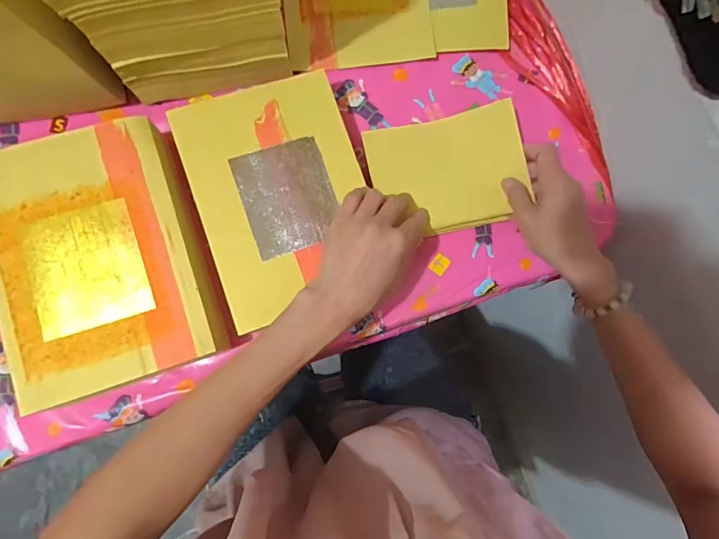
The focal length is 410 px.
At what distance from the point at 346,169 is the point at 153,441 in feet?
0.921

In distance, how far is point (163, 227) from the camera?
0.390 meters

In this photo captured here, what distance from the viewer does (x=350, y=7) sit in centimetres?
47.0

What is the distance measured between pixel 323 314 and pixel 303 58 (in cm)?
29.7

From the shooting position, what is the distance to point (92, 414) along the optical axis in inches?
16.14

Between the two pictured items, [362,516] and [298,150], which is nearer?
[362,516]

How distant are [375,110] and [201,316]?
0.922 feet

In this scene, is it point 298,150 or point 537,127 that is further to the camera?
point 537,127

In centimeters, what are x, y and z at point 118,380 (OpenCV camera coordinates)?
(-20.6, 9.5, 37.2)

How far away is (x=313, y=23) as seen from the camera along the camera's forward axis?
46.7 cm

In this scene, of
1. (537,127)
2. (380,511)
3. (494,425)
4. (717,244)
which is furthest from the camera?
(494,425)

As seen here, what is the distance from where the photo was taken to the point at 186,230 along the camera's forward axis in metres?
0.396

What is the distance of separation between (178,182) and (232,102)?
94mm

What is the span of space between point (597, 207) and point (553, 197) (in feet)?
0.499

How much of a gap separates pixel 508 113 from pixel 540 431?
2.937ft

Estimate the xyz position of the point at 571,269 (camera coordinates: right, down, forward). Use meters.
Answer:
(0.188, 0.000, 0.350)

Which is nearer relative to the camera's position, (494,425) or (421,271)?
(421,271)

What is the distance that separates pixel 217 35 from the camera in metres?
0.383

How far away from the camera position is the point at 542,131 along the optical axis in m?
0.458

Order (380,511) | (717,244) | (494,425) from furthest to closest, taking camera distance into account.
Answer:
(494,425) → (717,244) → (380,511)

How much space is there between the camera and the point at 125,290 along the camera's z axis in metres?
0.385

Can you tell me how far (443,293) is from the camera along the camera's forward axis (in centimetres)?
44.0

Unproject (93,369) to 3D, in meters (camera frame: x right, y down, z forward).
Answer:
(-0.227, 0.085, 0.372)
